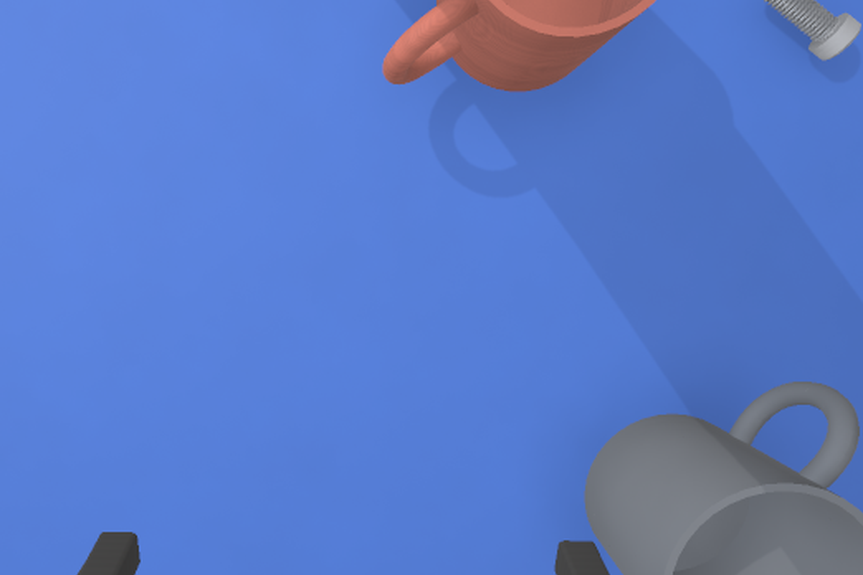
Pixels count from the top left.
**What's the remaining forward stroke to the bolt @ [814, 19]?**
0.195 m

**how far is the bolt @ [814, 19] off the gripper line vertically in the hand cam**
0.122 m up

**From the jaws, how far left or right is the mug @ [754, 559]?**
0.187 m right

